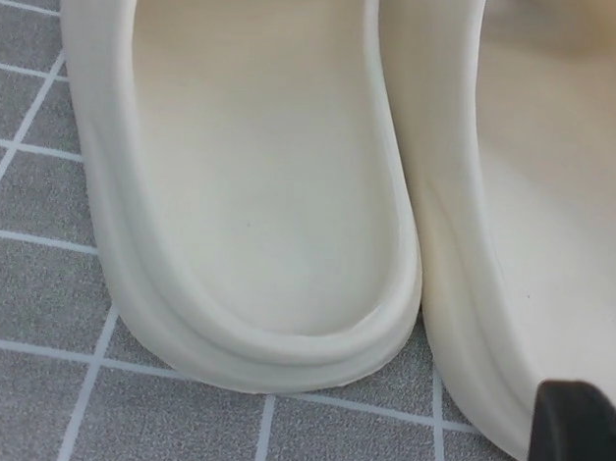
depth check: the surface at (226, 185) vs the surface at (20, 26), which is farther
Of the surface at (226, 185) and the surface at (20, 26), the more remote from the camera is the surface at (20, 26).
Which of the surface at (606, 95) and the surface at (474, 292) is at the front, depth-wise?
Of the surface at (606, 95) and the surface at (474, 292), the one in front from the camera's view is the surface at (474, 292).
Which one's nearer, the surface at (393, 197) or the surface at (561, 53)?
Between the surface at (393, 197) and the surface at (561, 53), the one more in the foreground is the surface at (393, 197).
